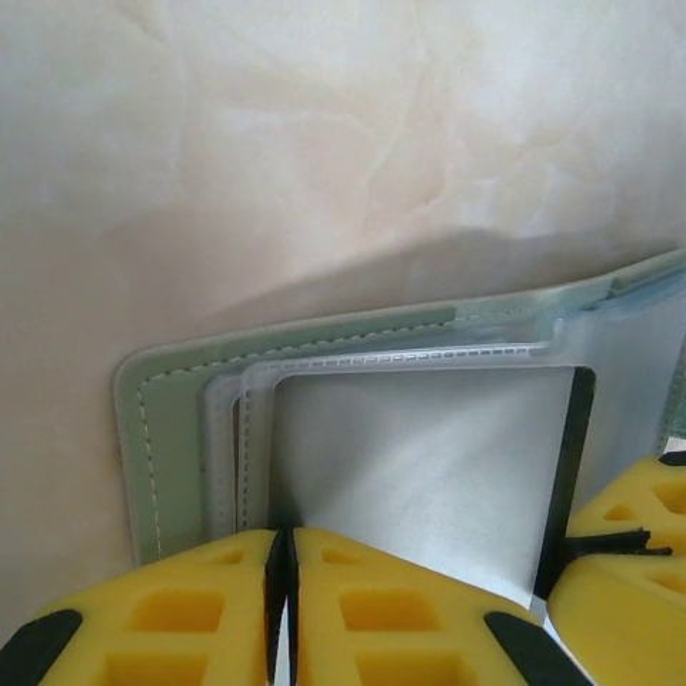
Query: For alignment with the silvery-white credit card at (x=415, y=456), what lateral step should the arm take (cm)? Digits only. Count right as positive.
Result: 2.4
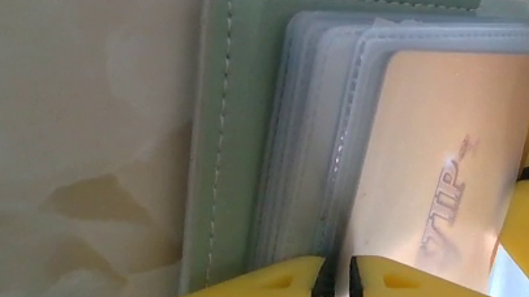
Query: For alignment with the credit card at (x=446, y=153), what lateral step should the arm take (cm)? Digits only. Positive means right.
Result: 2.2
